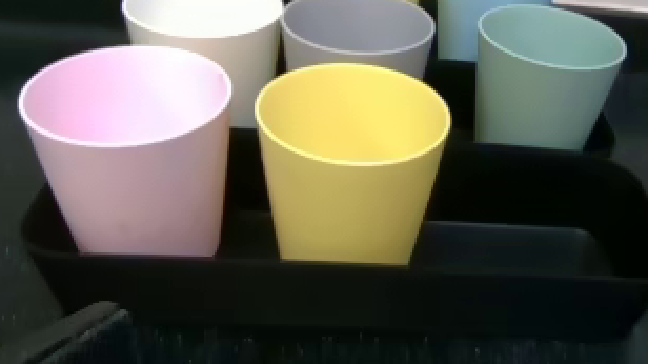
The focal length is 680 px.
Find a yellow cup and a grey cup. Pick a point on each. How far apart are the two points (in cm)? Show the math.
Yellow cup: at (352, 118), depth ≈ 29.2 cm
Grey cup: at (343, 26), depth ≈ 36.0 cm
Difference in the image plane ≈ 5.3 cm
Depth difference = 36.0 − 29.2 = 6.8 cm
Straight-line distance = √(difference in the image plane² + depth difference²) = √(5.3² + 6.8²) = 8.6 cm
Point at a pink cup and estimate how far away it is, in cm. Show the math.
Pixel: (125, 108)
Edge pixels: (120, 253), (126, 47)
Size in pixels = √((126 − 120)² + (253 − 47)²) = 206 px
Physical size ≈ 8.4 cm
Depth = focal length × physical size / size in pixels = 680 × 8.4 / 206 = 27.7 cm
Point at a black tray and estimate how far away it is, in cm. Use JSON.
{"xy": [527, 200], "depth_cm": 34.5}
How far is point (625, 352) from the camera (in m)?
0.290
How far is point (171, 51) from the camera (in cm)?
28.1
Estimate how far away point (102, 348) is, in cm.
9.3
